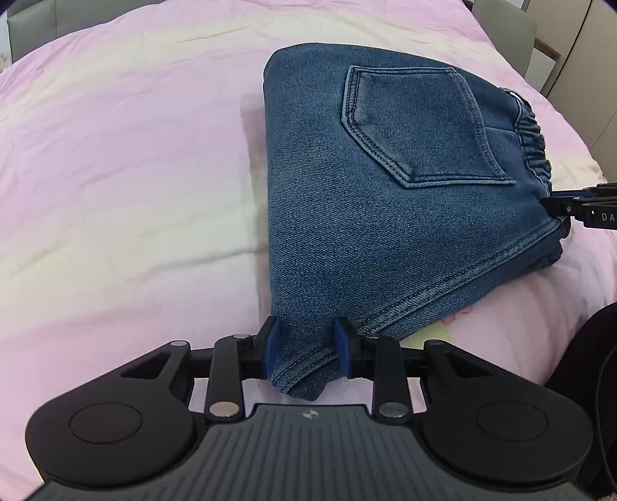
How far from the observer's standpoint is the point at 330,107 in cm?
17.1

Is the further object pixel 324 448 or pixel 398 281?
pixel 398 281

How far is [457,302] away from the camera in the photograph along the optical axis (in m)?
0.16

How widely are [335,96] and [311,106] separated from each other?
20 millimetres

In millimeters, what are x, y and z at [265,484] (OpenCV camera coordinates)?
(-10, 43, 41)

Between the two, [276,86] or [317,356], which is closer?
[317,356]

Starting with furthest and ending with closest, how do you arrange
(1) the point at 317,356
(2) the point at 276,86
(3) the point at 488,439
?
(2) the point at 276,86 → (1) the point at 317,356 → (3) the point at 488,439

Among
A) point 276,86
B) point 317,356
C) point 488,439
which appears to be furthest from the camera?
point 276,86

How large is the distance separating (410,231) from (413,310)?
4.3 cm

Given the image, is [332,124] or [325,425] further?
[332,124]

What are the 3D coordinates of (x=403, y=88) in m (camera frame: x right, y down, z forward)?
(0.066, -0.128, 0.182)

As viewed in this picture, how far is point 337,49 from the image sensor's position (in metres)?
0.18

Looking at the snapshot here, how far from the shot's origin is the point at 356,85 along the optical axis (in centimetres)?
17.8

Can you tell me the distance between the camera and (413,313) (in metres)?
0.15

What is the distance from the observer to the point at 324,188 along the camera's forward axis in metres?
0.15

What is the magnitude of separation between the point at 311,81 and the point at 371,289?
0.15 metres

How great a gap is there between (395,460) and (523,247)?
0.605ft

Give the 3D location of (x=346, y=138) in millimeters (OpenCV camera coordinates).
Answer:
(18, -73, 164)

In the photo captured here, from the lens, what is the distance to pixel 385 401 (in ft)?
0.22

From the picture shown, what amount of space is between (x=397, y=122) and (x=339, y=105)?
0.04 metres

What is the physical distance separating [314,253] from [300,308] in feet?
0.09

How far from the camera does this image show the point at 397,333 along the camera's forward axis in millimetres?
148

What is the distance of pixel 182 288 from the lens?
161 millimetres
